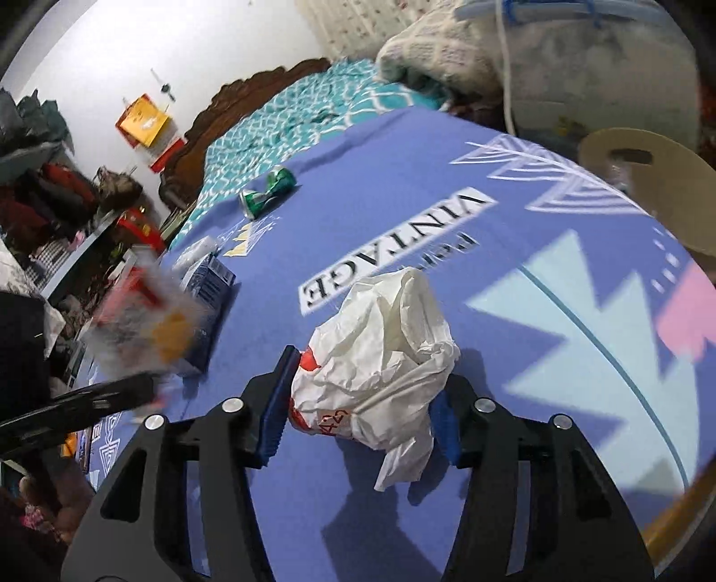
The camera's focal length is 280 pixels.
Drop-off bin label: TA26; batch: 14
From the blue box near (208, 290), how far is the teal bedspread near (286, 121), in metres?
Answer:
Approximately 1.332 m
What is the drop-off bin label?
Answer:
TA26
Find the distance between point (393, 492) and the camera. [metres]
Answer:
Approximately 0.098 m
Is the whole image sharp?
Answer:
No, the item at the left is blurred while the middle is fairly clear.
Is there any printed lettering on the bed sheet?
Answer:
Yes, there is.
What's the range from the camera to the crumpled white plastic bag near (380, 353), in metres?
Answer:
Approximately 0.089 m
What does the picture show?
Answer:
A black gripper holds a crumpled white wrapper with red markings over a blue patterned bed, with other litter and household items around.
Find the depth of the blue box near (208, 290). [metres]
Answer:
Approximately 0.252 m
